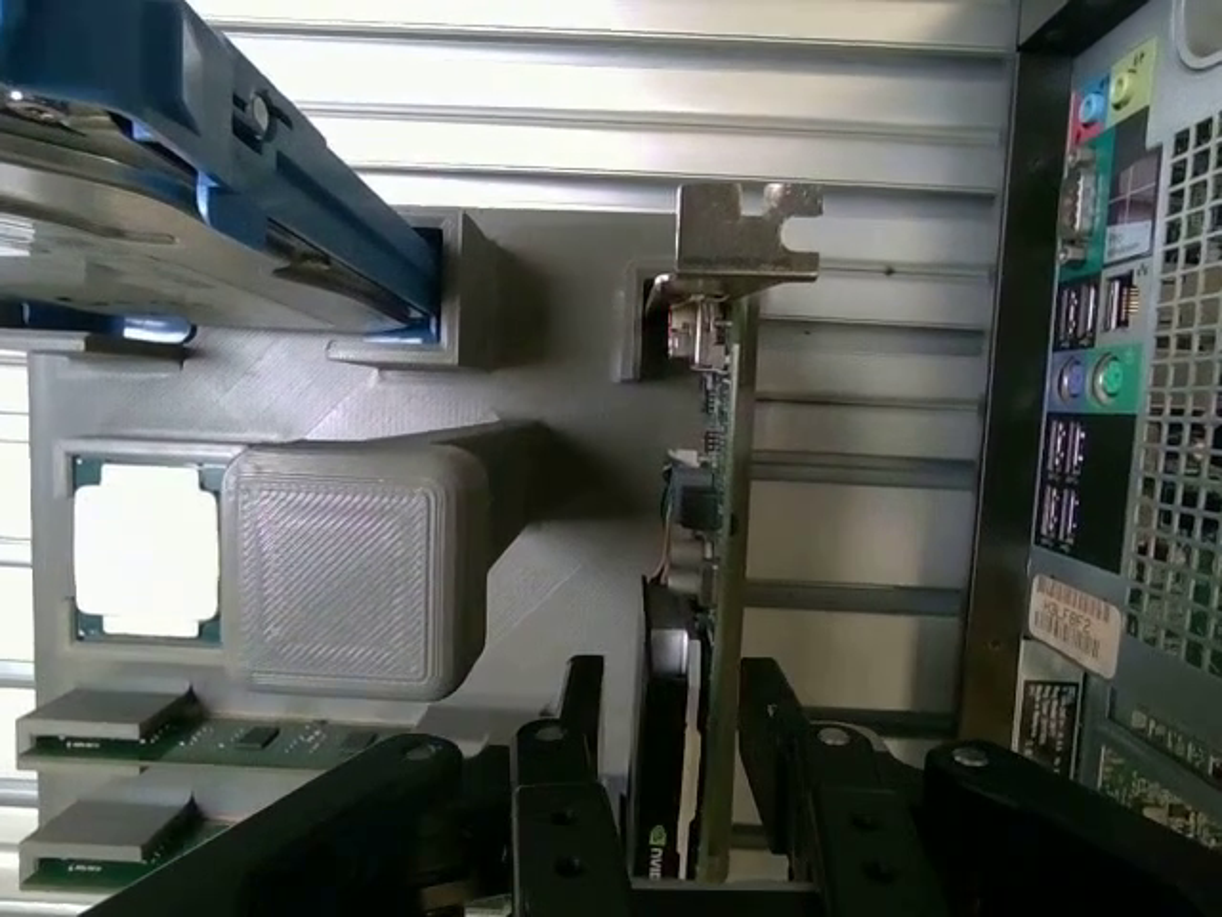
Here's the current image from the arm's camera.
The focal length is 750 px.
fixture tray visible?
Yes
Any gpu in view?
Yes
Point to the CPU, then give the depth in m.
x=144, y=549, 0.212 m
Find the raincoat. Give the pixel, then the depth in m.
No raincoat in view, so I can't say.
Locate the raised square block and estimate the distance from the camera (m).
x=342, y=566, 0.082 m
